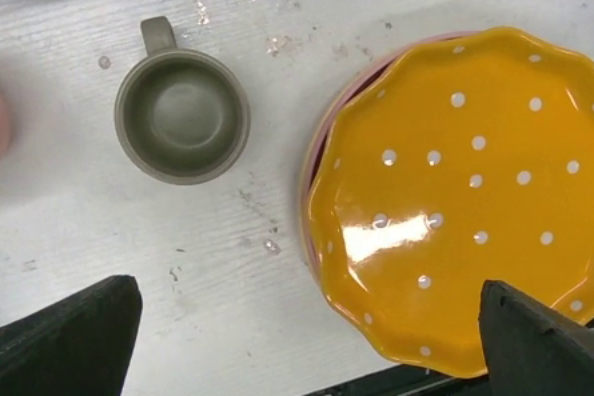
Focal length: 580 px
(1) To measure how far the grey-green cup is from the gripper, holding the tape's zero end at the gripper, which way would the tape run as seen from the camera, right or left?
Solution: left
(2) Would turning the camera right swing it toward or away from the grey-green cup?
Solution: away from
